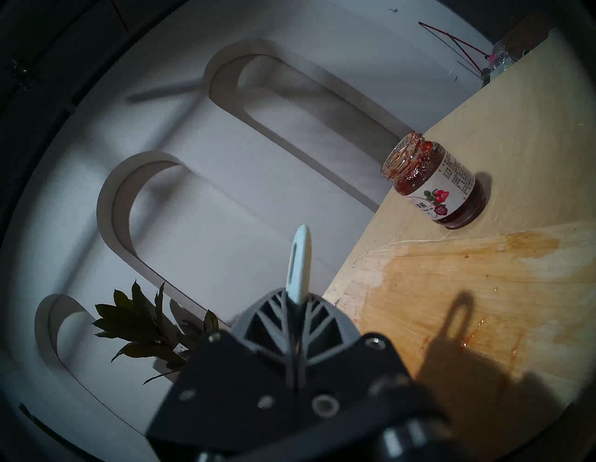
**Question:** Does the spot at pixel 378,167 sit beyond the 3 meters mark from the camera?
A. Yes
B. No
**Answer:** B.

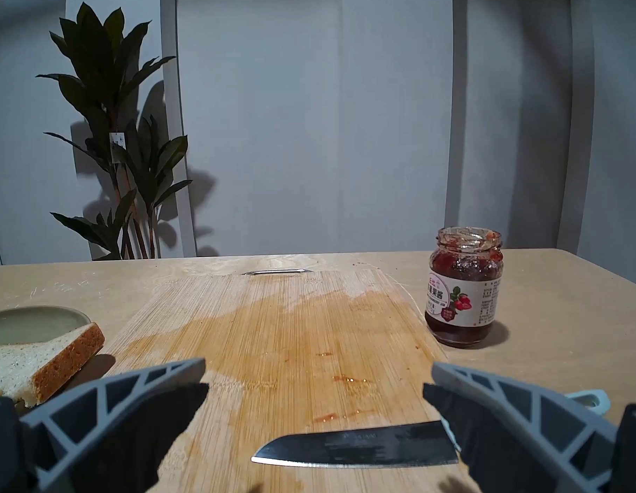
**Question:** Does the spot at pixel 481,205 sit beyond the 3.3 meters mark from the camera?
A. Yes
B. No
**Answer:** B.

